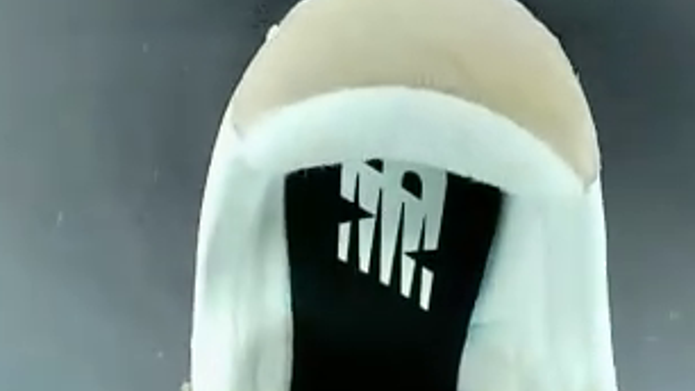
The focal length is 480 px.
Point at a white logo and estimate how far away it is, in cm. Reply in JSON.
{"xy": [403, 194], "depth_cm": 13.1}
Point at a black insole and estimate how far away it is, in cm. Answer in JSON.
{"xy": [391, 239], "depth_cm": 13.6}
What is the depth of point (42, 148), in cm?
15.9
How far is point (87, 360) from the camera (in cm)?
20.1
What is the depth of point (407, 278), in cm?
14.1
